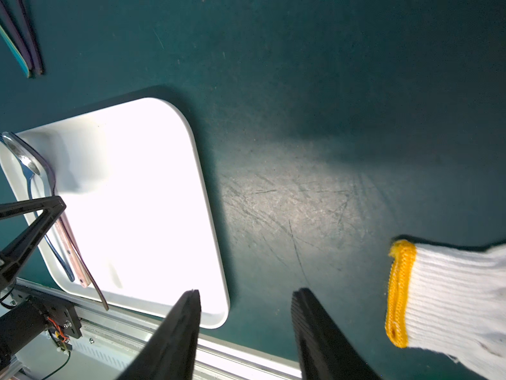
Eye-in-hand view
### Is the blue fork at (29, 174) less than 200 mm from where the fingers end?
No.

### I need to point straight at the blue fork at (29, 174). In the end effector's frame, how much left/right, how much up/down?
285 mm to the left; 24 mm down.

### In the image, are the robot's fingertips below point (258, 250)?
Yes.

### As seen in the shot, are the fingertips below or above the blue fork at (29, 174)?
Below.

